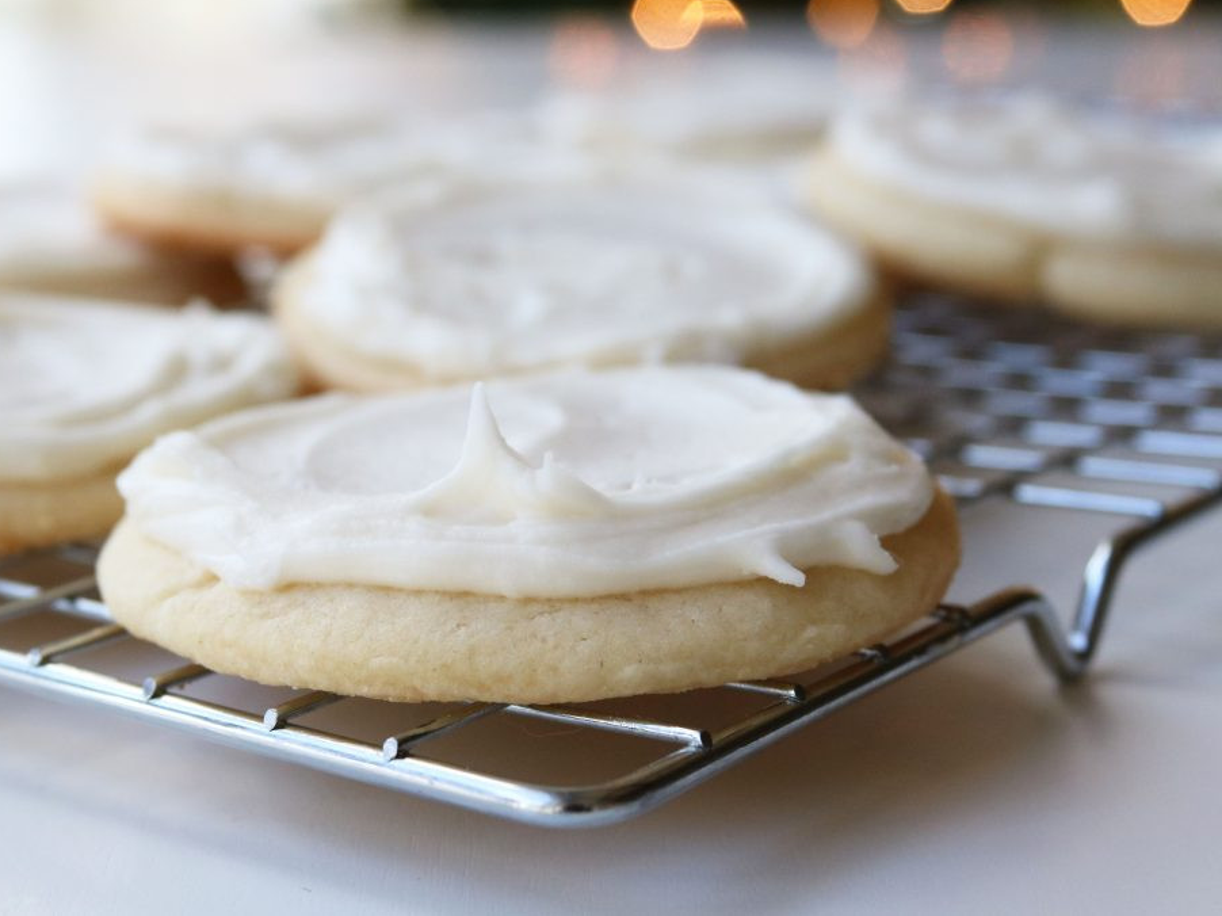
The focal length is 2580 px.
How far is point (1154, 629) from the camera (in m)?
0.26
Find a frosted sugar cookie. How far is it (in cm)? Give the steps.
Position in the image: (529, 541)
Edge pixels: (106, 554), (951, 519)
Span in pixels = √((951 − 106)² + (554 − 519)²) = 846 px
True span ≈ 7.5 cm
Distance from the camera = focal length × true span / span in pixels = 2580 × 7.5 / 846 = 22.9 cm
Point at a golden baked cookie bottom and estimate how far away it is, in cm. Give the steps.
Position in the image: (522, 630)
Edge pixels: (133, 630), (944, 588)
Span in pixels = √((944 − 133)² + (630 − 588)²) = 812 px
True span ≈ 7.0 cm
Distance from the camera = focal length × true span / span in pixels = 2580 × 7.0 / 812 = 22.2 cm
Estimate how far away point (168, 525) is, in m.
0.24
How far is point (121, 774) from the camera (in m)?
0.23
